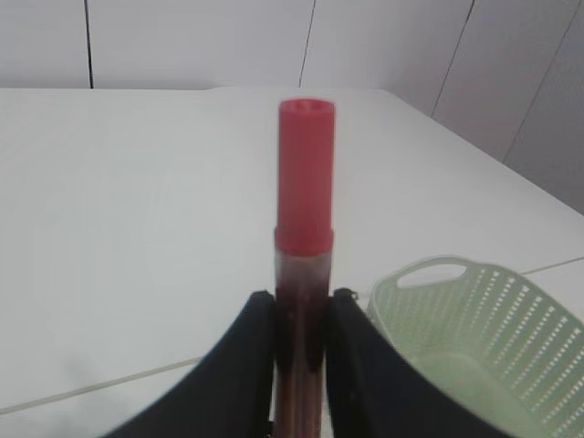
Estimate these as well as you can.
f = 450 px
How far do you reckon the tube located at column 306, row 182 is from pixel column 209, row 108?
Roughly 0.716 metres
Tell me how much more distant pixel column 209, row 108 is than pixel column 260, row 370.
Roughly 0.692 metres
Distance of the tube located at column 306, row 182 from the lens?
Roughly 0.096 metres
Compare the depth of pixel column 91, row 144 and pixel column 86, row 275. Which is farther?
Pixel column 91, row 144
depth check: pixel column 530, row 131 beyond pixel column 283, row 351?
Yes
